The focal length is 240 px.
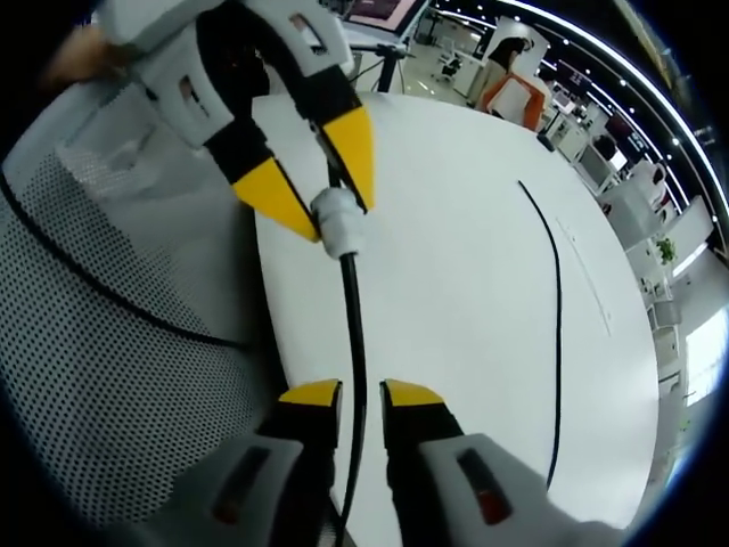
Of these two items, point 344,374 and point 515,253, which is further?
point 515,253

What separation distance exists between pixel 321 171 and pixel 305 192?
44 millimetres

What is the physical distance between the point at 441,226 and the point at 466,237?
37 millimetres

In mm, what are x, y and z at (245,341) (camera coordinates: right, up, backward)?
(-103, -55, -184)

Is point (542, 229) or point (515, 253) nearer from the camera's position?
point (515, 253)

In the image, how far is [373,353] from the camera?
0.201m

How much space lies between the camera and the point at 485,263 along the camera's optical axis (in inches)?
10.94

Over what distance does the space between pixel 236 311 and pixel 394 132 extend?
1.258 ft

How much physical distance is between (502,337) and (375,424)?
16.9cm

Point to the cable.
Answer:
[350,308]

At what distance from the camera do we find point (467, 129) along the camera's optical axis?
0.479 metres

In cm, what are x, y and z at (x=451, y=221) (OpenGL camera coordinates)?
(11.3, 7.3, -29.7)

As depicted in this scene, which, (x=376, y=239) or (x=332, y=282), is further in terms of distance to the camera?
(x=376, y=239)

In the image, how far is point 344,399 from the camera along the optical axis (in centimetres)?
17.8

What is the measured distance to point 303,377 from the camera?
179 mm

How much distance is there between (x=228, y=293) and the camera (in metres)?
0.196

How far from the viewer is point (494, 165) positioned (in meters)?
0.415

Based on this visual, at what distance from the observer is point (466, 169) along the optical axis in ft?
1.222
